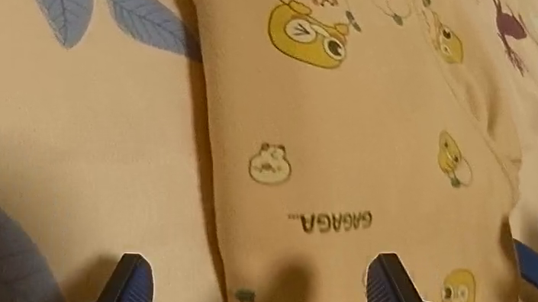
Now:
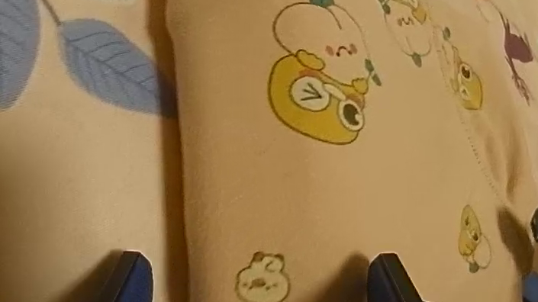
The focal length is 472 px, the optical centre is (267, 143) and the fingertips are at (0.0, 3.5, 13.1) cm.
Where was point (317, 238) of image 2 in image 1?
[311, 138]
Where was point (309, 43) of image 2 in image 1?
out of view
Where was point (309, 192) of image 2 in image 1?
[303, 102]
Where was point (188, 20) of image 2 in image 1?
out of view
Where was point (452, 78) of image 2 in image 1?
[432, 38]
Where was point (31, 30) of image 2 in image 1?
out of view
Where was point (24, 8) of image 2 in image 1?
out of view
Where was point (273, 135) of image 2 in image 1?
[272, 59]
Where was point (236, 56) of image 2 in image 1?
[242, 6]
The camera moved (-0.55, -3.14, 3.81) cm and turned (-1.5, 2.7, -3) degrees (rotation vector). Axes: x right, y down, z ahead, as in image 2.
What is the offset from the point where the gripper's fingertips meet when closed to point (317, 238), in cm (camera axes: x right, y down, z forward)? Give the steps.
Match in image 1: (311, 138)
Lens distortion: small
Corrected for the turn = (311, 138) rotated by (1.5, -2.7, 3) degrees = (289, 127)
Disparity in y = 127 - 238 = -111 px
Pixels from centre = 127 - 143 = -16 px
Depth = (focal length * move down - pixels from centre * move ahead) / disparity = (472 * (-3.14) - (-16) * 3.81) / (-111) = (-1482.08 - (-60.96)) / (-111) = -1421.12 / (-111) = 12.8 cm
Right of the camera = (x - centre x) * depth / focal length = (317 - 267) * 12.8 / 472 = 1.4 cm
Down from the camera = (y - centre y) * depth / focal length = (238 - 143) * 12.8 / 472 = 2.6 cm
From the fingertips = (right, down, depth) - fingertips = (1.4, 2.6, 12.8) - (0.0, 3.5, 13.1) = (1.4, -0.9, -0.3) cm
Would the fingertips close on that exact spot? yes
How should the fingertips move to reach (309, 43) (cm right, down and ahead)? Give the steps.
Match in image 1: out of view, so can't triangulate
Estimated depth: about 13.5 cm
Right of the camera = (x - centre x) * depth / focal length = (309 - 267) * 13.5 / 472 = 1.2 cm
Down from the camera = (y - centre y) * depth / focal length = (43 - 143) * 13.5 / 472 = -2.9 cm
From the fingertips = (right, down, depth) - fingertips = (1.2, -2.9, 13.5) - (0.0, 3.5, 13.1) = (1.2, -6.4, 0.4) cm
Would the fingertips close on that exact spot? no
